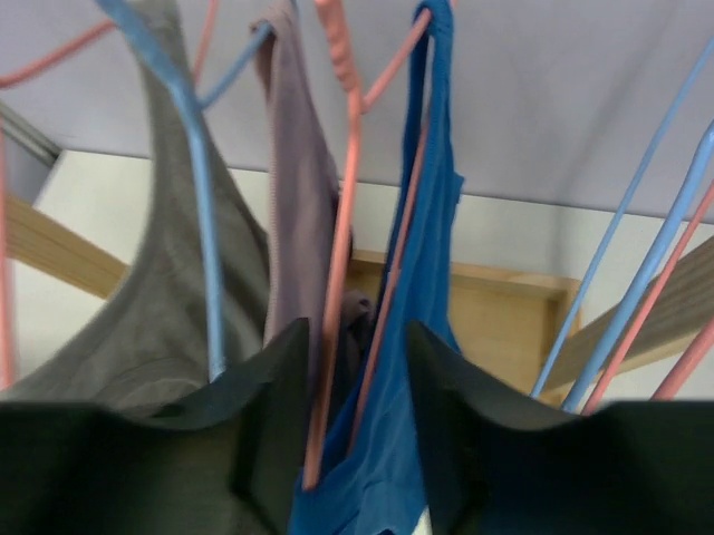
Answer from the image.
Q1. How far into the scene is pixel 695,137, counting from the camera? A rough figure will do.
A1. Close to 0.46 metres.

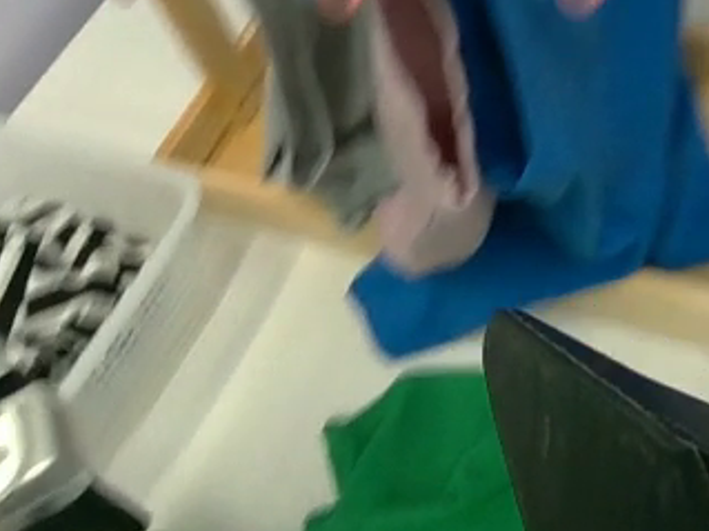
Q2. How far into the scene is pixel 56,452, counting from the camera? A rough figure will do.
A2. Close to 0.31 metres.

